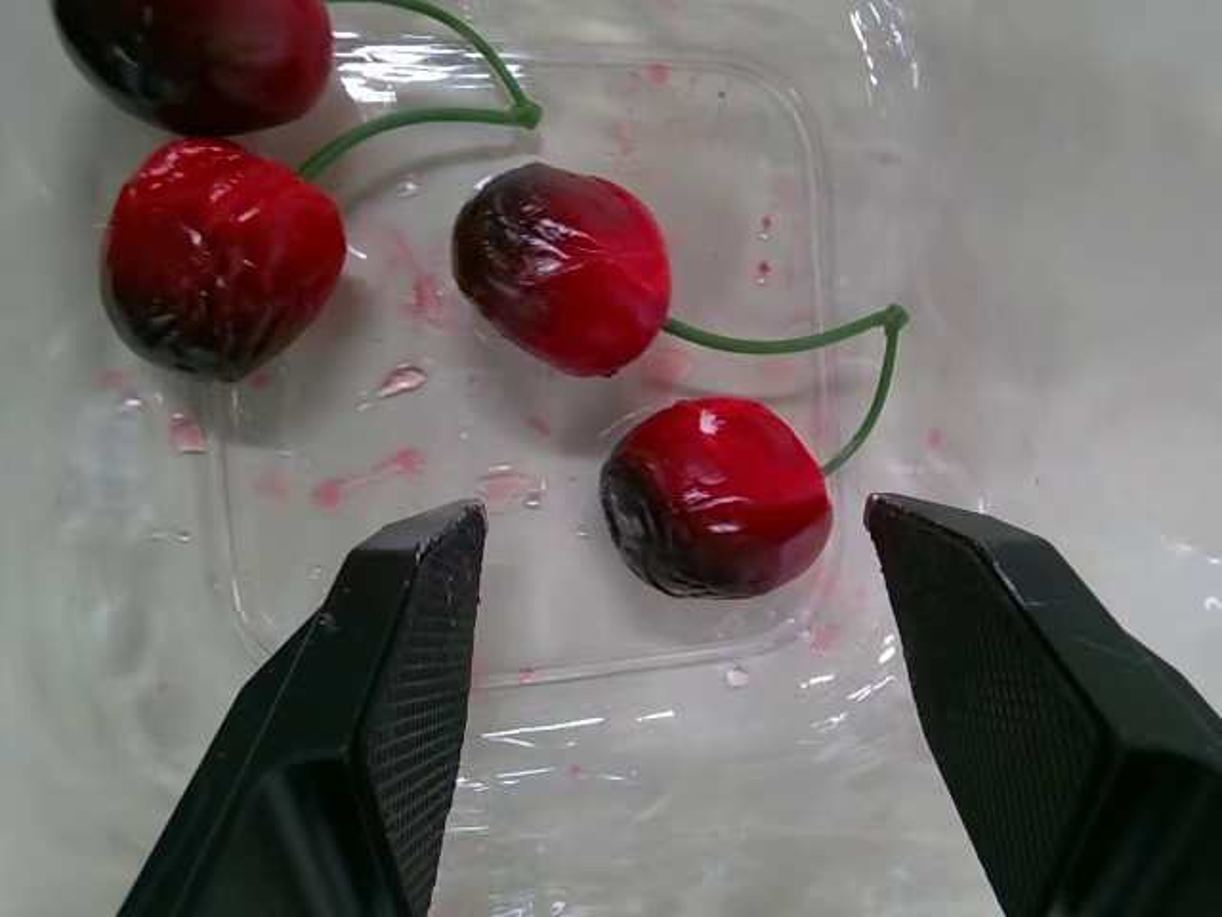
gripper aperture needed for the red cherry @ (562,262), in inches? 1.3
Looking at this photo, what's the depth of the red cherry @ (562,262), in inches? 4.0
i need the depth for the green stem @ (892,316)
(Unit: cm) 13.6
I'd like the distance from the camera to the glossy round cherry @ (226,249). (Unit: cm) 9.6
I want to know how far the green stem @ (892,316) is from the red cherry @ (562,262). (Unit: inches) 2.7
